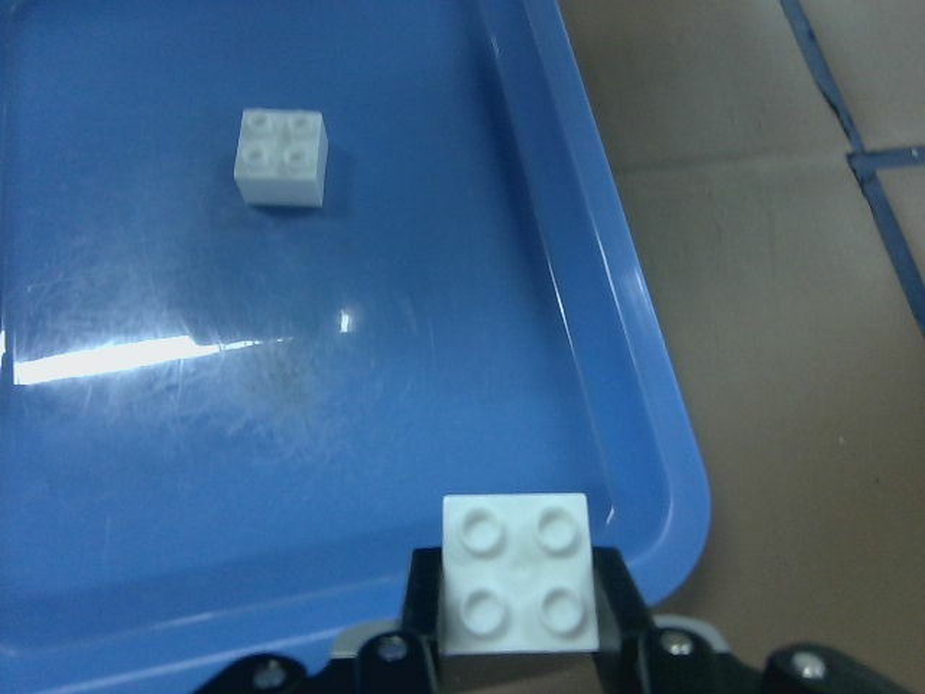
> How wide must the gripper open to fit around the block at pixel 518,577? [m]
0.031 m
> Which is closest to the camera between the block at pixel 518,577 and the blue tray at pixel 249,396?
The block
